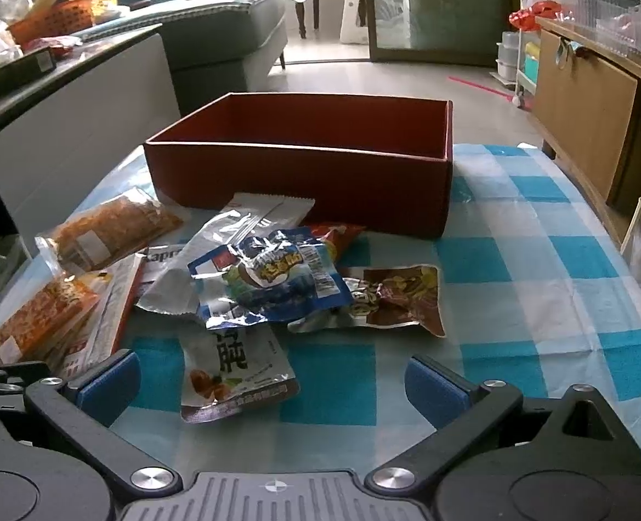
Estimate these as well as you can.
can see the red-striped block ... NO
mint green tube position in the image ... not found
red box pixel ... (304, 177)
